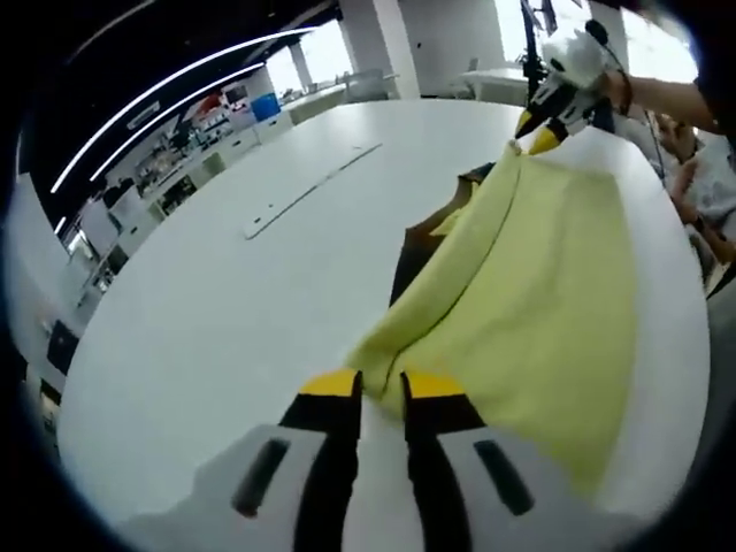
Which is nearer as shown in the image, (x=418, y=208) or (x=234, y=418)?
(x=234, y=418)

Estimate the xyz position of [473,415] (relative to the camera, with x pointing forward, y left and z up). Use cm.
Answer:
(7.3, -3.5, -5.3)

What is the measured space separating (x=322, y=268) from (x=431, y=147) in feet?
0.910

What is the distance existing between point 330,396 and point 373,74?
2.990m

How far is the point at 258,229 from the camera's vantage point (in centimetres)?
30.0

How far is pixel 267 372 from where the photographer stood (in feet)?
0.520

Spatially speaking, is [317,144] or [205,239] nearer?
[205,239]

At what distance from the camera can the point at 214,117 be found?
3.948 m

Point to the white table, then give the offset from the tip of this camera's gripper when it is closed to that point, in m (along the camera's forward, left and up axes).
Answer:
[231, 300], offset (0.096, 0.152, 0.019)

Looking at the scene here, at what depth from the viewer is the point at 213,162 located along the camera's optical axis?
5.752 ft

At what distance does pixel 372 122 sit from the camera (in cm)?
54.9

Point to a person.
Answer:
(696,171)

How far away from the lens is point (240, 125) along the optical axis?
2007mm

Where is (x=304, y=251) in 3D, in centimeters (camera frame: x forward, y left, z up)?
(24.3, 7.7, 2.0)

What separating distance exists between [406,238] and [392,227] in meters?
0.028

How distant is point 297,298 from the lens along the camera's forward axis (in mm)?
201

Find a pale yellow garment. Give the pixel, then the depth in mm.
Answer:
[542, 276], 150 mm

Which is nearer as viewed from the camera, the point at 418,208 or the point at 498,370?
the point at 498,370

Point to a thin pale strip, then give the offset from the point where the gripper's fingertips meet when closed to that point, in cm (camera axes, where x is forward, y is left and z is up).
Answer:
(311, 190), offset (21.7, 9.9, 17.1)

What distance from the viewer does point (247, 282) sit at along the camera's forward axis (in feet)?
0.764

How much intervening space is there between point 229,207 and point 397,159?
1.075 feet
